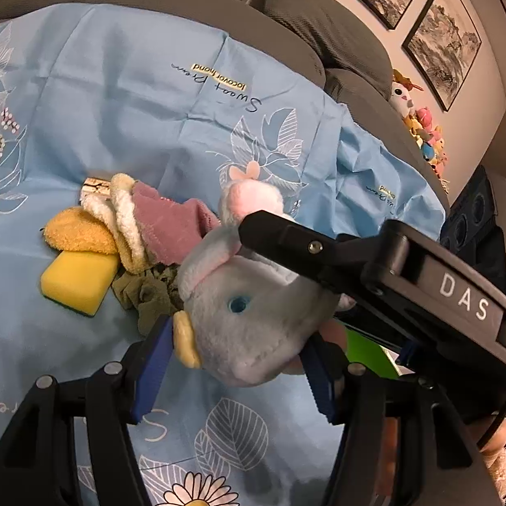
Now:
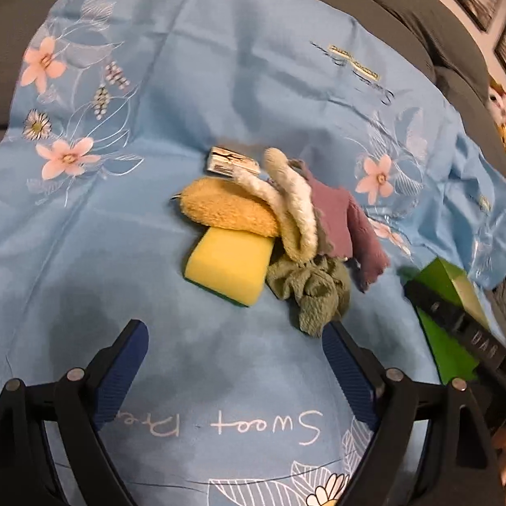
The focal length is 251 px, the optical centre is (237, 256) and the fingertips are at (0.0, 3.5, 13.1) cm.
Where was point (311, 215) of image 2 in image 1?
[135, 229]
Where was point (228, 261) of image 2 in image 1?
[69, 278]
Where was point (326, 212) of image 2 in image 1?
[153, 225]
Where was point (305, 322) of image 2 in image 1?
[140, 326]
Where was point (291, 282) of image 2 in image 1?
[127, 292]
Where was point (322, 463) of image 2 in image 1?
[173, 460]
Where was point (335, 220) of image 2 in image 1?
[168, 231]
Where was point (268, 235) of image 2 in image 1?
[109, 252]
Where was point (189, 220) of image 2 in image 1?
[50, 247]
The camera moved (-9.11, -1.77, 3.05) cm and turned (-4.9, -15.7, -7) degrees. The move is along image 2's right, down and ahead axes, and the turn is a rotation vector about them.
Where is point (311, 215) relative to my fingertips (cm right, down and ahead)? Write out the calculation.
Match in image 1: (135, 229)
Lens distortion: too large to triangulate
Depth by eye ~ 20.2 cm
Right of the camera ~ 6.2 cm
Down from the camera ~ -3.5 cm
Offset = (right, down, depth) - fingertips = (6.2, -3.5, 20.2) - (0.0, 3.5, 13.1) = (6.2, -7.0, 7.1) cm
If I closed now, would that point be between the fingertips? no
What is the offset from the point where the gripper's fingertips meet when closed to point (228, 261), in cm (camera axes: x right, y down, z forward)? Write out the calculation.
Match in image 1: (69, 278)
Lens distortion: too large to triangulate
Depth by eye ~ 20.1 cm
Right of the camera = (x - centre x) * depth / focal length = (228 - 237) * 20.1 / 251 = -0.7 cm
Down from the camera = (y - centre y) * depth / focal length = (261 - 256) * 20.1 / 251 = 0.4 cm
Offset = (right, down, depth) - fingertips = (-0.7, 0.4, 20.1) - (0.0, 3.5, 13.1) = (-0.7, -3.1, 7.0) cm
If I closed now, would that point be between the fingertips? no
